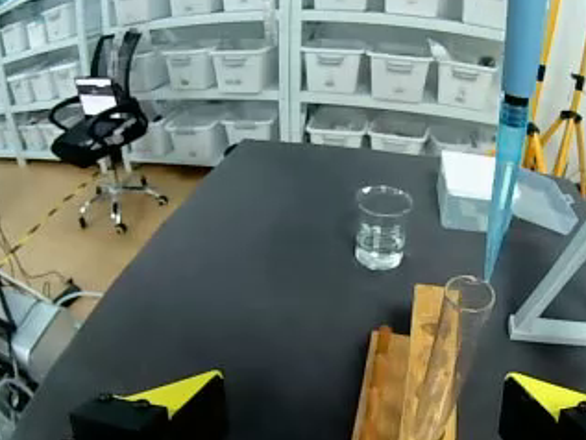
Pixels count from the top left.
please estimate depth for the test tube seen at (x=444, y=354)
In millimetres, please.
156 mm
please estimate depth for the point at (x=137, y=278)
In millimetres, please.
466 mm
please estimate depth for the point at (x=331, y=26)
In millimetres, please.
1949 mm
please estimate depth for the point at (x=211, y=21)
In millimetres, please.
1804 mm
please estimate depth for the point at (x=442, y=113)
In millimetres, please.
1741 mm
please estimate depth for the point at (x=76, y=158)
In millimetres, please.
1680 mm
